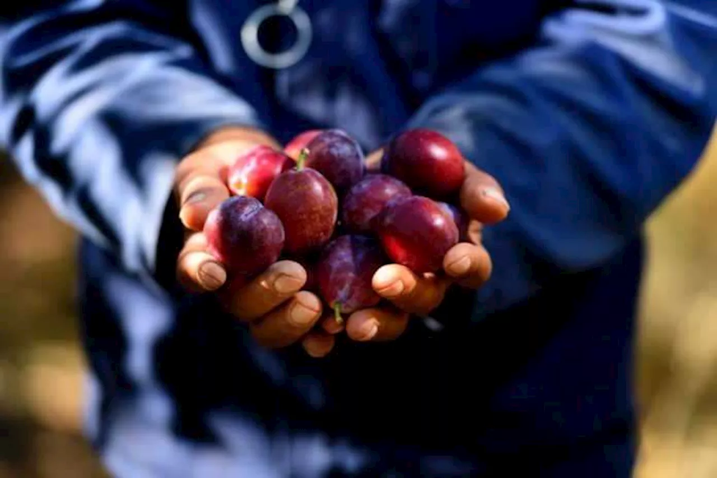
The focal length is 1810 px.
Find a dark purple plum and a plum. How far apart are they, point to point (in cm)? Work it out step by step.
Dark purple plum: pixel (349, 273), depth ≈ 93.9 cm
Plum: pixel (304, 207), depth ≈ 95.3 cm
Offset across the image ≈ 4.2 cm
Depth offset = 95.3 - 93.9 = 1.4 cm
Straight-line distance = √(offset across the image² + depth offset²) = √(4.2² + 1.4²) = 4.4 cm
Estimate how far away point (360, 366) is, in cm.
109.9
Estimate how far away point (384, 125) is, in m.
1.10
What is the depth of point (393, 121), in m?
1.10
